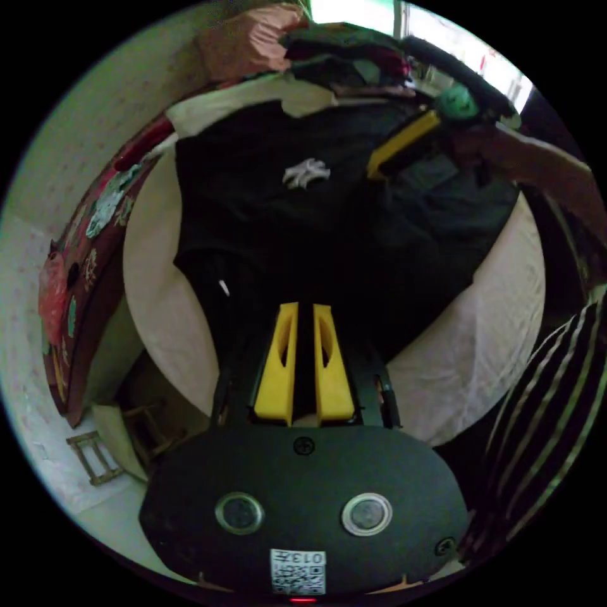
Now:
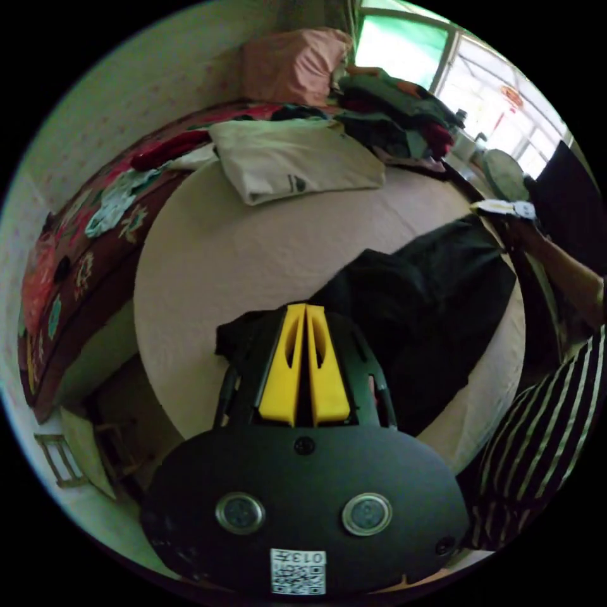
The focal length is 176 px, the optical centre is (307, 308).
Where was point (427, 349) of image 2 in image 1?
[393, 234]
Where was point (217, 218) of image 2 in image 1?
hidden
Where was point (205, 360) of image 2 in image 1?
[169, 280]
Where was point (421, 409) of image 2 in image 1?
[397, 305]
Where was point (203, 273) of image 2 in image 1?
[172, 217]
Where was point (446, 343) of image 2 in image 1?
[422, 230]
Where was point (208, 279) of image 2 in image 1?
[176, 219]
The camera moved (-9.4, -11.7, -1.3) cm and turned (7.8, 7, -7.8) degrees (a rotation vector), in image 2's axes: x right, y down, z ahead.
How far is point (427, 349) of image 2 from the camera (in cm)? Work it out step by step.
Same point in image 1: (393, 234)
Lens distortion: too large to triangulate
Depth by eye: about 23.7 cm
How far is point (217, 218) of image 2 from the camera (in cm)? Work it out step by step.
Same point in image 1: hidden, so can't triangulate
Depth by eye: about 29.7 cm
